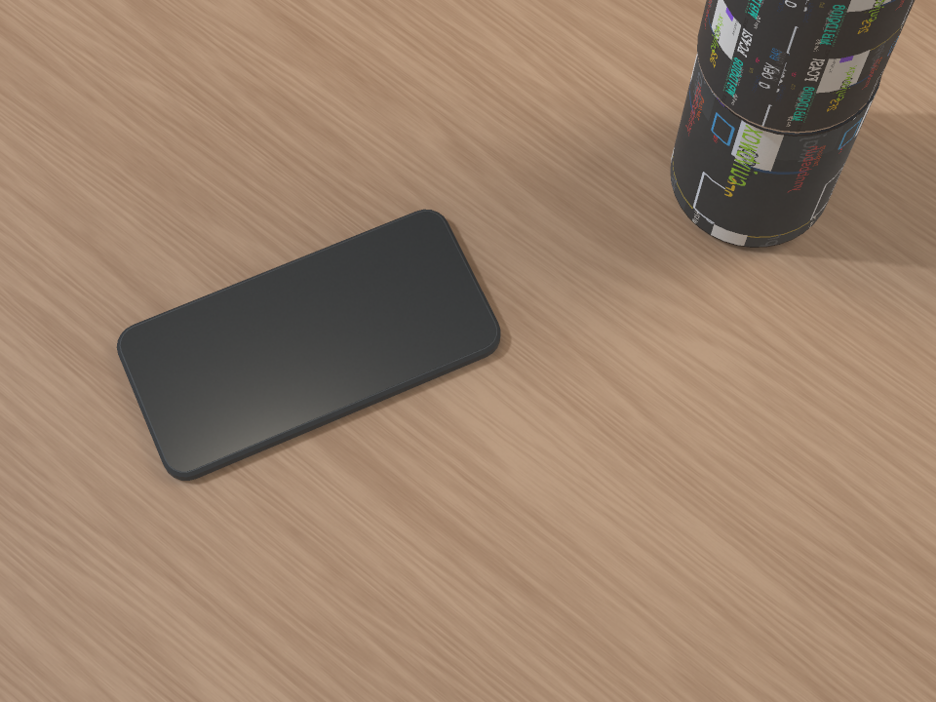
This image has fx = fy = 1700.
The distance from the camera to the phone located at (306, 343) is 743 millimetres.
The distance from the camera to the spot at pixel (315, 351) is 741 millimetres.
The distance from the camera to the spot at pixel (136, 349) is 741 millimetres.
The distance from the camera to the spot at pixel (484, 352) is 743 millimetres.
